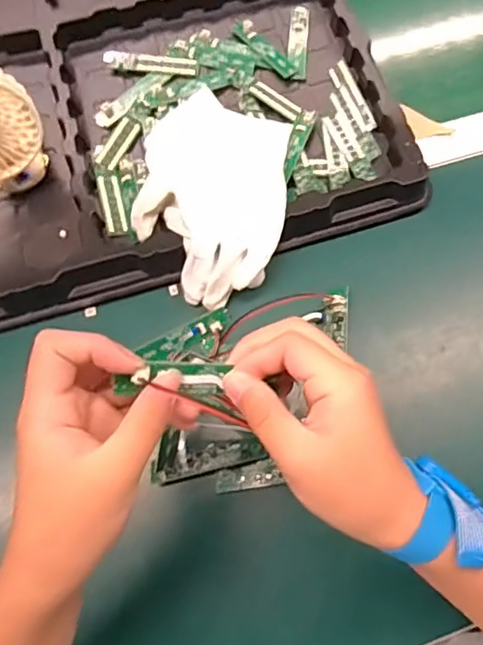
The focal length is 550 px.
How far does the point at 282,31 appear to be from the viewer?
1.721 ft

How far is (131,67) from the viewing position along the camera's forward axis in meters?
0.527

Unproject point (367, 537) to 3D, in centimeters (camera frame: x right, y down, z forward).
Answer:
(6.1, 10.1, 25.6)

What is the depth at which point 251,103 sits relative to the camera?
0.503 metres

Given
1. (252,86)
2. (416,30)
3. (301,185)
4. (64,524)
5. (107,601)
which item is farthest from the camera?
(416,30)

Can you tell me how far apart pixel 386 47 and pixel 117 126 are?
87.3 centimetres

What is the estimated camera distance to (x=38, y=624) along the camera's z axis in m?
0.269

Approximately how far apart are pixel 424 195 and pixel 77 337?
33.1cm

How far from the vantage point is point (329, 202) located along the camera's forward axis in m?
0.437

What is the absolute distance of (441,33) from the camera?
1130mm

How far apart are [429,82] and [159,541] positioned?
114.7 centimetres

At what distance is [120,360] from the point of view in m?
0.267

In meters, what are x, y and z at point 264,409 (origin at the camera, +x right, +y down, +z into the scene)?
(0.013, 0.040, 0.260)

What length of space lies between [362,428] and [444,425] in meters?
0.191

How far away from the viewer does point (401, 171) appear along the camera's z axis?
43.6 centimetres

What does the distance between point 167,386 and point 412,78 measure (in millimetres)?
1160

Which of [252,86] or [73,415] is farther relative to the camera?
[252,86]

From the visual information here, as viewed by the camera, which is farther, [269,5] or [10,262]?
[269,5]

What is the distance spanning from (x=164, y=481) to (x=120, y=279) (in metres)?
0.161

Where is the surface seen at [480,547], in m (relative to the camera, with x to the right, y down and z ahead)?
(0.118, 0.109, 0.257)

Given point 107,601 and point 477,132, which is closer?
point 107,601

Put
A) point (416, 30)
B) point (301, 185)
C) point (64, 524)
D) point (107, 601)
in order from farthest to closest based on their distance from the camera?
point (416, 30) → point (301, 185) → point (107, 601) → point (64, 524)

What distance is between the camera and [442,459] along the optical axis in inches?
15.78
